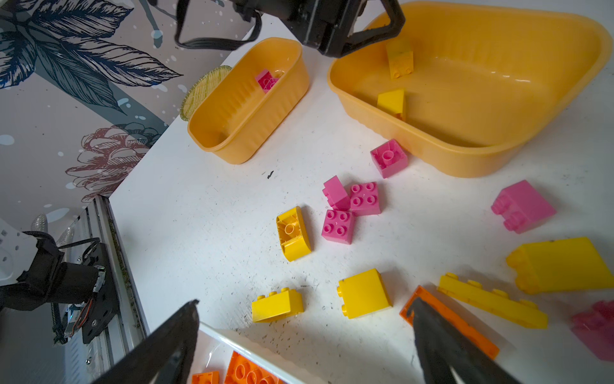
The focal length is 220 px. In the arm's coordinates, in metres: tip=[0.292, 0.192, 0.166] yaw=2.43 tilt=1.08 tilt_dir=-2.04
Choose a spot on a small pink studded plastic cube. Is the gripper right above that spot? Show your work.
Small pink studded plastic cube: pixel (525, 210)
Going straight down, the gripper lands at: (368, 322)
Error right in the image ≈ 0.144 m
Error up in the image ≈ 0.069 m
Image right, in the arm's axes = (cos(yaw), sin(yaw)) = (cos(2.43), sin(2.43)) = (-0.757, 0.653)
Image up, in the arm's axes = (-sin(yaw), cos(yaw)) = (-0.653, -0.757)
Move = error right × image right + error up × image up = 0.144 × (-0.757, 0.653) + 0.069 × (-0.653, -0.757) = (-0.154, 0.042) m
New position = tip + move = (0.292, 0.192) + (-0.154, 0.042) = (0.138, 0.234) m
Distance to move = √((-0.154)² + 0.042²) = 0.160 m
Lined up (within 0.02 m)? 0.160 ≥ 0.02, so no
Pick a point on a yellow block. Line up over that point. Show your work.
Yellow block: pixel (521, 312)
Going straight down, the gripper lands at: (368, 322)
Error right in the image ≈ 0.114 m
Error up in the image ≈ 0.002 m
Image right, in the arm's axes = (cos(yaw), sin(yaw)) = (cos(2.43), sin(2.43)) = (-0.757, 0.653)
Image up, in the arm's axes = (-sin(yaw), cos(yaw)) = (-0.653, -0.757)
Move = error right × image right + error up × image up = 0.114 × (-0.757, 0.653) + 0.002 × (-0.653, -0.757) = (-0.088, 0.073) m
New position = tip + move = (0.292, 0.192) + (-0.088, 0.073) = (0.204, 0.265) m
Distance to move = √((-0.088)² + 0.073²) = 0.114 m
Lined up to begin with (within 0.02 m)? 0.114 ≥ 0.02, so no
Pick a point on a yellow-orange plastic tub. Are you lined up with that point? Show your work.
Yellow-orange plastic tub: pixel (256, 112)
Going straight down, the gripper lands at: (368, 322)
Error right in the image ≈ -0.120 m
Error up in the image ≈ 0.275 m
Image right, in the arm's axes = (cos(yaw), sin(yaw)) = (cos(2.43), sin(2.43)) = (-0.757, 0.653)
Image up, in the arm's axes = (-sin(yaw), cos(yaw)) = (-0.653, -0.757)
Move = error right × image right + error up × image up = -0.120 × (-0.757, 0.653) + 0.275 × (-0.653, -0.757) = (-0.089, -0.287) m
New position = tip + move = (0.292, 0.192) + (-0.089, -0.287) = (0.203, -0.095) m
Distance to move = √((-0.089)² + (-0.287)²) = 0.300 m
Lined up (within 0.02 m)? 0.300 ≥ 0.02, so no
